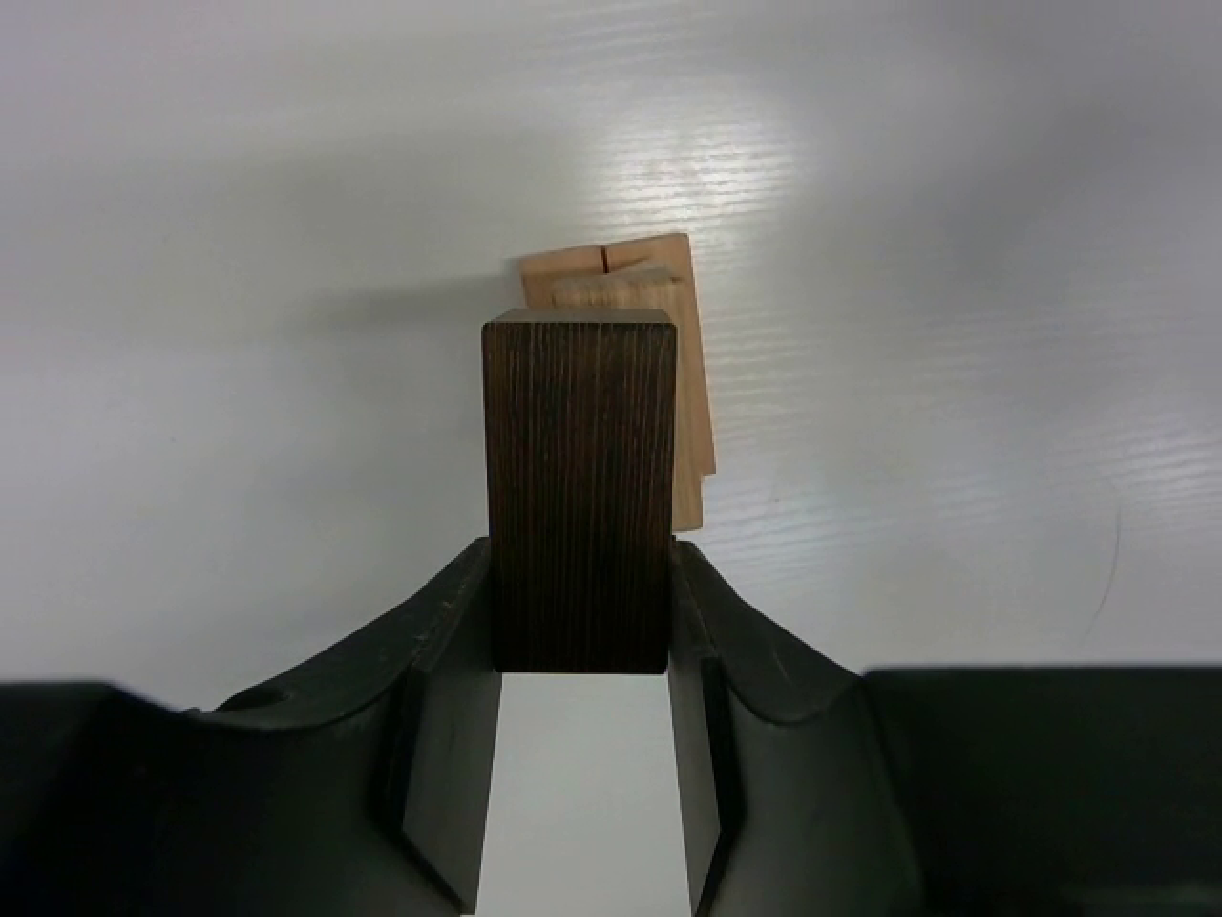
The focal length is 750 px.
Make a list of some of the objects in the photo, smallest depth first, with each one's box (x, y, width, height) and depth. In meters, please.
- light brown wooden block: [519, 245, 86, 64], 0.216 m
- light brown wooden block: [603, 233, 113, 241], 0.219 m

